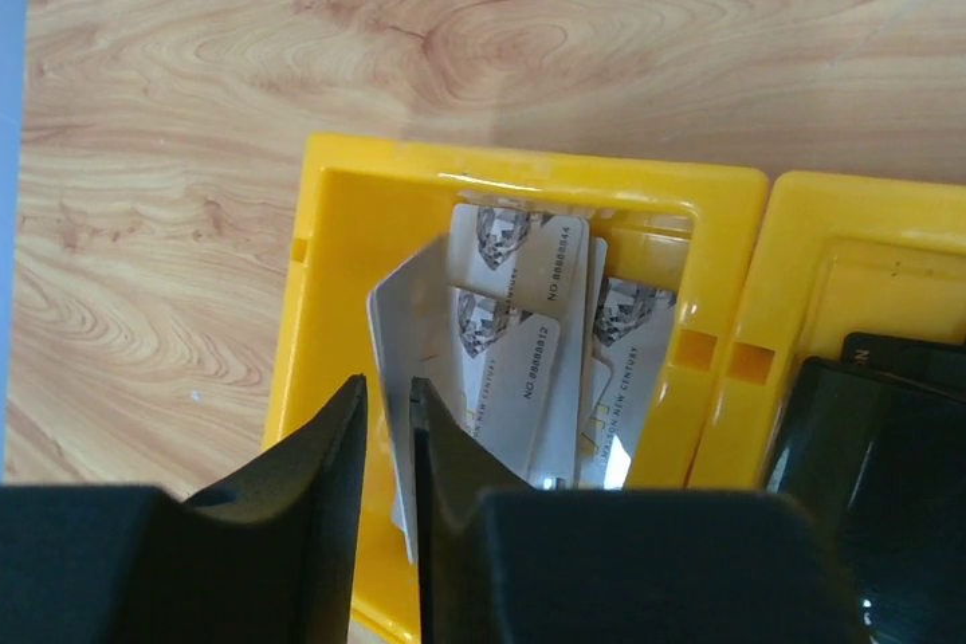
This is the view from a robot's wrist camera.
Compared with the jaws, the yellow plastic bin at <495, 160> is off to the right.
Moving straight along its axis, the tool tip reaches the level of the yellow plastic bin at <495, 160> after 1.3 inches.
